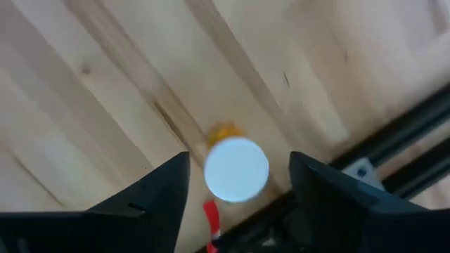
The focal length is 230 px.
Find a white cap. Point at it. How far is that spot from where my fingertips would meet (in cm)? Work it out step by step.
Where the fingertips would meet: pixel (246, 167), depth ≈ 10.9 cm
White cap: pixel (236, 169), depth ≈ 15.5 cm
Forward = object depth - fingertip depth = 15.5 - 10.9 = 4.6 cm
Right of the fingertips ≈ -0.2 cm
Down from the fingertips ≈ 0.9 cm
Total distance = sqrt(forward^2 + right^2 + down^2) = sqrt(4.6^2 + (-0.2)^2 + 0.9^2) = 4.7 cm
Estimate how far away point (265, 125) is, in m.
0.221
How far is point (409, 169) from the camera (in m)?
0.227
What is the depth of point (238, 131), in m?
0.213
